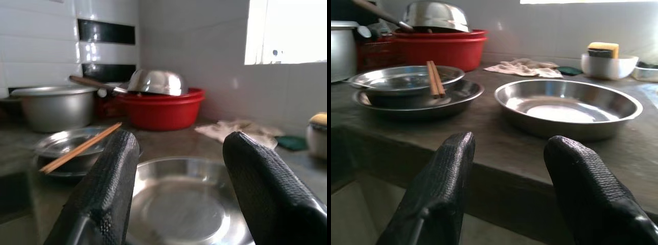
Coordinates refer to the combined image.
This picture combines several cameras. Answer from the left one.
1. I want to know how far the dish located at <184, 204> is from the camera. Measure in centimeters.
Somewhere near 27.0 cm.
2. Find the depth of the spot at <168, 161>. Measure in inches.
That's 12.3 in.
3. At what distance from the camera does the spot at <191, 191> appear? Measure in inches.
Roughly 11.6 in.
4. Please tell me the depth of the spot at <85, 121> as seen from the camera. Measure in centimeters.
Depth: 65.6 cm.
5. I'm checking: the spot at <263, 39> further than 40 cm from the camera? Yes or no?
Yes.
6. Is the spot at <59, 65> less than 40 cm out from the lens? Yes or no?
No.
